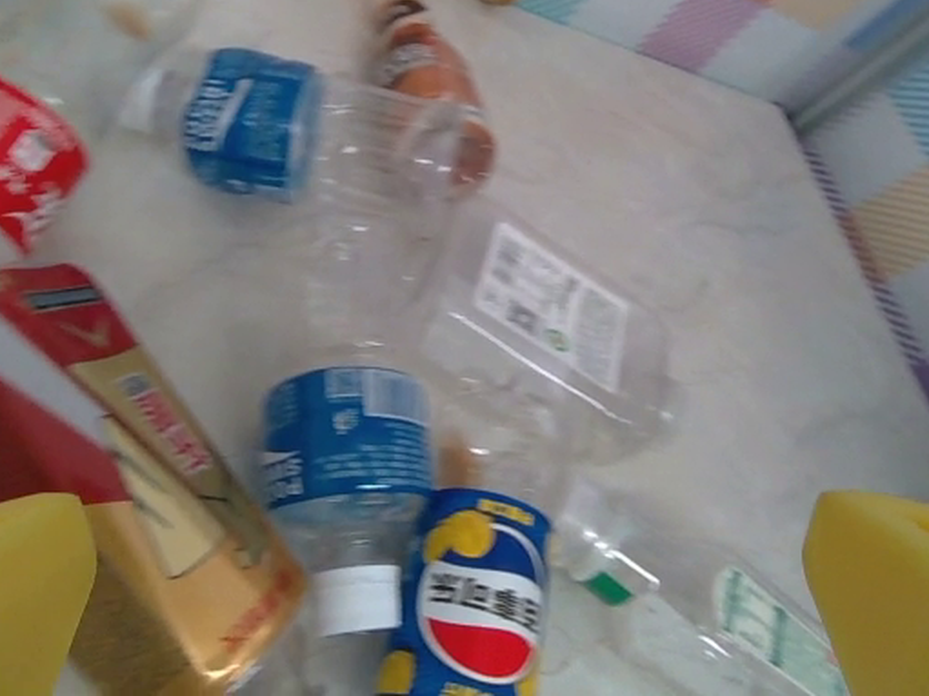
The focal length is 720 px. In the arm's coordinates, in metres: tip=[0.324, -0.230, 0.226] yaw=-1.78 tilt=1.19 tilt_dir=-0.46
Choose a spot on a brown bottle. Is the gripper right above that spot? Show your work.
Brown bottle: at (419, 64)
Where the gripper would land: (168, 674)
Error right in the image ≈ 0.066 m
Error up in the image ≈ 0.299 m
Image right, in the arm's axes = (cos(yaw), sin(yaw)) = (cos(-1.78), sin(-1.78)) = (-0.208, -0.978)
Image up, in the arm's axes = (-sin(yaw), cos(yaw)) = (0.978, -0.208)
Move = error right · image right + error up · image up = 0.066 · (-0.208, -0.978) + 0.299 · (0.978, -0.208) = (0.279, -0.127) m
Target = tip + move = (0.324, -0.230) + (0.279, -0.127) = (0.603, -0.357) m
Distance to move = √(0.279² + (-0.127)²) = 0.307 m
Lined up (within 0.02 m)? 0.307 ≥ 0.02, so no
